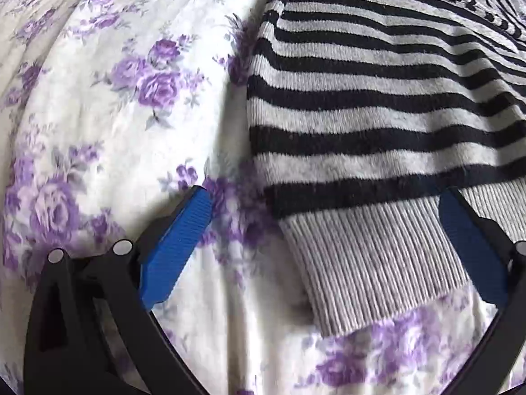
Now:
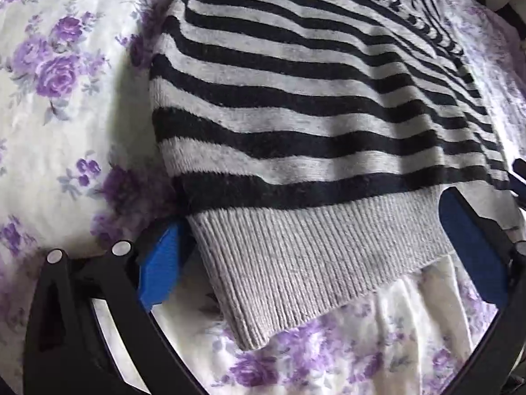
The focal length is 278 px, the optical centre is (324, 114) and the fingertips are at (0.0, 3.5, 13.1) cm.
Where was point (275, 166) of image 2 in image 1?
[377, 160]
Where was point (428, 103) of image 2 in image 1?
[516, 95]
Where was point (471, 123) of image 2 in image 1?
out of view
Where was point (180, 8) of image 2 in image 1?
[269, 29]
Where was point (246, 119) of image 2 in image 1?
[346, 120]
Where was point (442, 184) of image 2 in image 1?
out of view
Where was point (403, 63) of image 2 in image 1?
[488, 59]
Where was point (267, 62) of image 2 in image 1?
[360, 67]
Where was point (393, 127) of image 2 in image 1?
[486, 121]
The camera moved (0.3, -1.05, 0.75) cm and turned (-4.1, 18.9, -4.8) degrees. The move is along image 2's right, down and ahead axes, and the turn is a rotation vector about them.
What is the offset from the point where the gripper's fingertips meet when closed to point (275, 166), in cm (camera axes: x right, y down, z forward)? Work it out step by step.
Match in image 1: (377, 160)
Lens distortion: small
Without the rotation = (377, 160) rotated by (4.1, -18.9, 4.8) degrees = (281, 140)
Disparity in y = 140 - 166 = -26 px
Pixels from centre = 140 - 114 = 26 px
Depth = (focal length * move down - pixels from centre * move ahead) / disparity = (278 * (-1.05) - 26 * 0.75) / (-26) = (-291.9 - 19.5) / (-26) = -311.4 / (-26) = 12.0 cm
Right of the camera = (x - centre x) * depth / focal length = (275 - 324) * 12.0 / 278 = -2.1 cm
Down from the camera = (y - centre y) * depth / focal length = (166 - 114) * 12.0 / 278 = 2.2 cm
Offset = (right, down, depth) - fingertips = (-2.1, 2.2, 12.0) - (0.0, 3.5, 13.1) = (-2.1, -1.3, -1.1) cm
Between the fingers? maybe
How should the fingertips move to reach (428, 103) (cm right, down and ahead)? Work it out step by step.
Match in image 1: (516, 95)
Lens distortion: too large to triangulate
Depth: about 22.8 cm
Right of the camera: about 8.9 cm
Down from the camera: about -0.9 cm
Offset = (right, down, depth) - fingertips = (8.9, -0.9, 22.8) - (0.0, 3.5, 13.1) = (8.9, -4.4, 9.7) cm
Between the fingers? no
